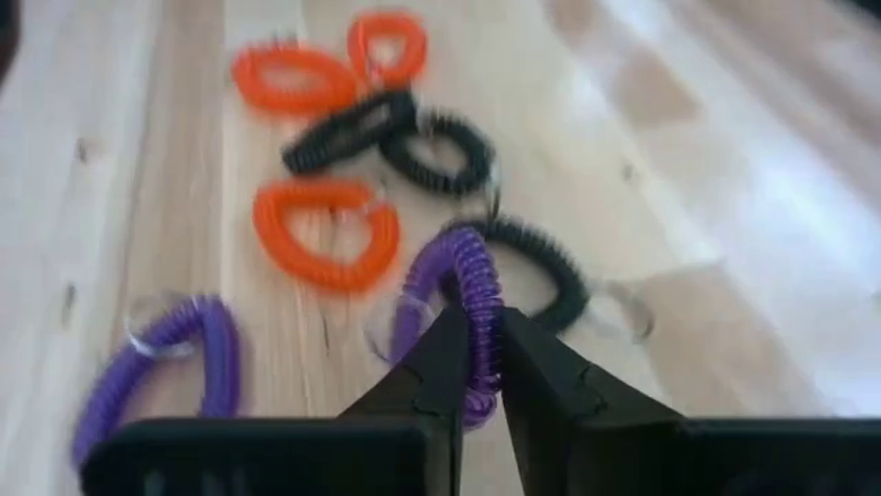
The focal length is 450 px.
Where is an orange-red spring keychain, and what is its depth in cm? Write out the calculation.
Position in the image: (332, 95)
Edge pixels: (241, 94), (426, 40)
Apparent span = √((426 − 241)² + (94 − 40)²) = 193 px
Actual span ≈ 9.8 cm
Distance from the camera = focal length × actual span / apparent span = 450 × 9.8 / 193 = 22.8 cm
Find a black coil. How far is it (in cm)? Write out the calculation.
Position in the image: (353, 130)
Edge pixels: (285, 164), (412, 100)
Apparent span = √((412 − 285)² + (164 − 100)²) = 142 px
Actual span ≈ 6.0 cm
Distance from the camera = focal length × actual span / apparent span = 450 × 6.0 / 142 = 19.0 cm
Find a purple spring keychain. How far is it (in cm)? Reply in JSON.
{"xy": [200, 316], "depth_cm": 14.4}
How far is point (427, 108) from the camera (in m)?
0.216
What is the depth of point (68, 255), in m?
0.166
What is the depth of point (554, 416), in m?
0.066
